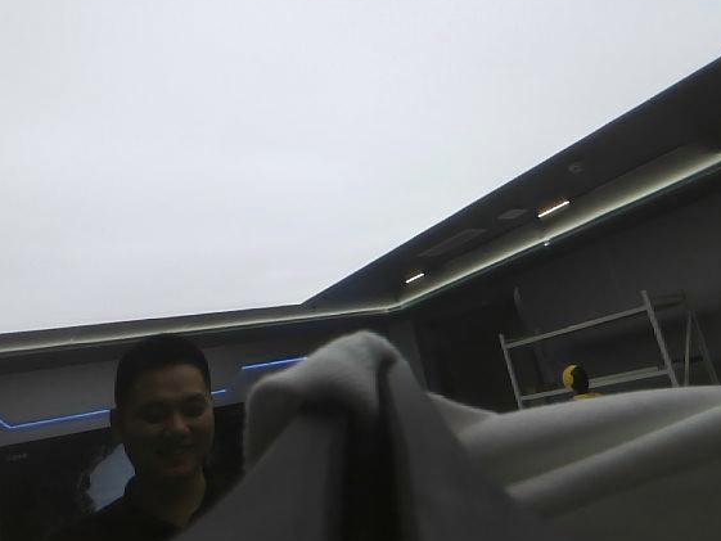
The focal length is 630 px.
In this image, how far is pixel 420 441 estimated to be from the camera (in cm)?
8.7

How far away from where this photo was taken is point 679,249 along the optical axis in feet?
11.92

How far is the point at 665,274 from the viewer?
370.3cm

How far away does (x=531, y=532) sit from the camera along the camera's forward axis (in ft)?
0.22

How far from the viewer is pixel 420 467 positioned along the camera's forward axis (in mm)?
81

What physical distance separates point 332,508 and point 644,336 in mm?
4094

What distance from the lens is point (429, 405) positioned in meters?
0.10

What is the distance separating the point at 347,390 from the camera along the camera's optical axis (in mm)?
102

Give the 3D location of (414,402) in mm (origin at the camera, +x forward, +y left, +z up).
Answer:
(98, -8, -20)

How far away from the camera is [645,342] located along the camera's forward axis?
3786 mm

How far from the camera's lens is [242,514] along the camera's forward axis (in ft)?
0.23

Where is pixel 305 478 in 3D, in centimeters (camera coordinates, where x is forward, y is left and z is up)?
(7.9, 0.7, -2.5)

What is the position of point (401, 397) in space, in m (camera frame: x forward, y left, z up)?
(0.100, -0.006, -0.020)
